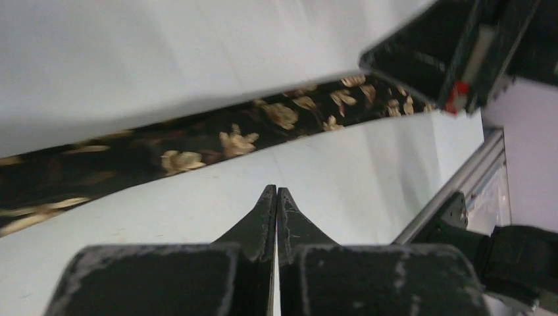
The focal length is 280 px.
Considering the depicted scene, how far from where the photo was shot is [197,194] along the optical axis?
209 mm

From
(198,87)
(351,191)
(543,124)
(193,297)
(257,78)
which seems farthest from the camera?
(543,124)

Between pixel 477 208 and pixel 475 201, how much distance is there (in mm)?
18

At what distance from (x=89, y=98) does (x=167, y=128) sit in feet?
0.152

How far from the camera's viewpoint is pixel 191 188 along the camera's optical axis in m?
0.206

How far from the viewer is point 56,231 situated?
0.529 feet

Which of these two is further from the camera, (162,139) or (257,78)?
(257,78)

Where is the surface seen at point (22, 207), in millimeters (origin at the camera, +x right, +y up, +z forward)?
(-123, -23, 133)

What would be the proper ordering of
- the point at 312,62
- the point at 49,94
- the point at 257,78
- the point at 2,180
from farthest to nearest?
the point at 312,62 > the point at 257,78 > the point at 49,94 > the point at 2,180

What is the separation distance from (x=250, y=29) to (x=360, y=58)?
0.092 metres

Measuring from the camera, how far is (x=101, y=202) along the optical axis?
0.173 meters

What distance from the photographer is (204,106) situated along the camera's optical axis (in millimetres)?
208

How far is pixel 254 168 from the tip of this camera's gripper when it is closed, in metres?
0.090

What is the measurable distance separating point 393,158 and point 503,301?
0.643 feet

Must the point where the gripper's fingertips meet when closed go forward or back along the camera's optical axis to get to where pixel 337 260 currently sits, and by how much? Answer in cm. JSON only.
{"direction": "back", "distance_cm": 11.6}

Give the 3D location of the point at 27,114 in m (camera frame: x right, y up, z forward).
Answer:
(-0.137, 0.024, 0.151)

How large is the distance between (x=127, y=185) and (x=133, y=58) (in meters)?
0.081

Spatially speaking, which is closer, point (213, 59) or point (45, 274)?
point (45, 274)

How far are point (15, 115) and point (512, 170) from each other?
2.477 feet

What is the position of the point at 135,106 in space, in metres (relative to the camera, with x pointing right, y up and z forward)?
(-0.094, 0.033, 0.181)

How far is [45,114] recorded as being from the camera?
0.509ft

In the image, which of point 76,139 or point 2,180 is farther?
point 76,139

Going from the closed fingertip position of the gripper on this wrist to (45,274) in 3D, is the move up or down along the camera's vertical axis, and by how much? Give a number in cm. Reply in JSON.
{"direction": "down", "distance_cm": 4.8}

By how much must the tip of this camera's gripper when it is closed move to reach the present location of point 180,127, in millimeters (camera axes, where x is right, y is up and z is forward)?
(-66, 39, 43)

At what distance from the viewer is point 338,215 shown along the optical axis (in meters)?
0.299

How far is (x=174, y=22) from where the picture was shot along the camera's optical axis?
192mm

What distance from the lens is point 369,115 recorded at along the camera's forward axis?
0.985 feet
